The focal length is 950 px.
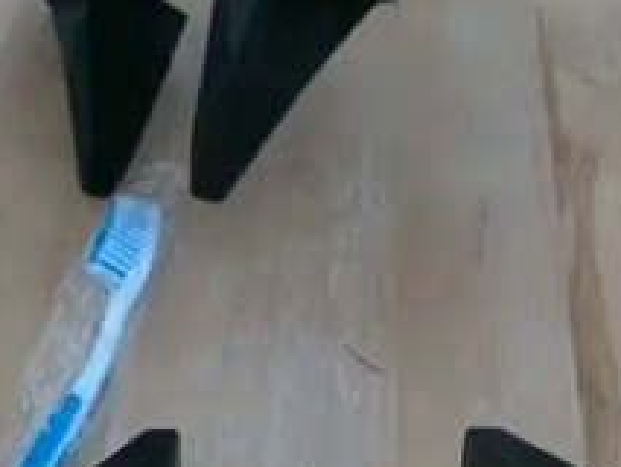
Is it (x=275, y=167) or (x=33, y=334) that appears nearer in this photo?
(x=33, y=334)

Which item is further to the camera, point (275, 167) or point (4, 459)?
point (275, 167)

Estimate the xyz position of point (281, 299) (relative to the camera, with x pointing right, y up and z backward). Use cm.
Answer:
(-0.9, -1.9, -26.4)

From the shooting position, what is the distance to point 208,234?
0.278 meters

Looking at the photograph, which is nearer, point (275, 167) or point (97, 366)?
point (97, 366)

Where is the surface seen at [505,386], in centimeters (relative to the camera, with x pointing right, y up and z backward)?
(5.0, -4.0, -24.8)

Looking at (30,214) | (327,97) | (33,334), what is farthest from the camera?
(327,97)

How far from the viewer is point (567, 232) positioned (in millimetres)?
283

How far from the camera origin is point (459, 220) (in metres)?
0.285

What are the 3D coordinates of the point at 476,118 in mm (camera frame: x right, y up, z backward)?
(53, 37, -314)

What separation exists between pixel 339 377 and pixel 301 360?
11 mm

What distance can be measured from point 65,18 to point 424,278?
0.426ft

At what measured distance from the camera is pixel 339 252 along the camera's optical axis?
0.276 meters

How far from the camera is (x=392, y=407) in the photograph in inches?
9.57

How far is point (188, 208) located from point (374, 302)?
6.4 cm

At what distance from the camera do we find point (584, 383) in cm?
24.9

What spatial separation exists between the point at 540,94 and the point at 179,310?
144 mm

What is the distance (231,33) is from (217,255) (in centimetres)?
6.5

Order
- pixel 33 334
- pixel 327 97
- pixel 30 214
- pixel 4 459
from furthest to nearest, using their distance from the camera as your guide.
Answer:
pixel 327 97 > pixel 30 214 > pixel 33 334 > pixel 4 459

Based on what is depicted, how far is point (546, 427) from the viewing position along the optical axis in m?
0.240

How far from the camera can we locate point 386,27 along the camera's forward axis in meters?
0.342

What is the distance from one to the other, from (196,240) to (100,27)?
0.070 meters

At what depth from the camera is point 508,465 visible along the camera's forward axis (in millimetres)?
94
